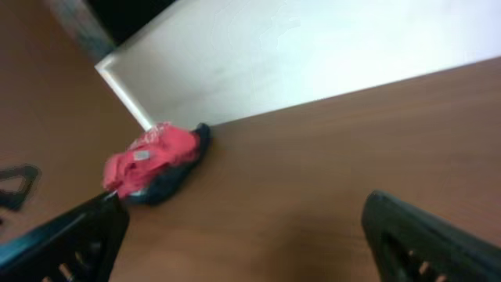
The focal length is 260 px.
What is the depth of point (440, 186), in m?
0.311
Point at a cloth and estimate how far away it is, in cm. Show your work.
Location: (162, 149)
Endpoints: (102, 183), (191, 133)
Apparent size = sqrt((191 - 102)^2 + (183 - 133)^2) = 102 px
Physical size ≈ 26.0 cm
Distance = focal length * physical size / apparent size = 260 * 26.0 / 102 = 66.3 cm
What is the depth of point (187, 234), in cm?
48.9
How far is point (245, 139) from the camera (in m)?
0.697
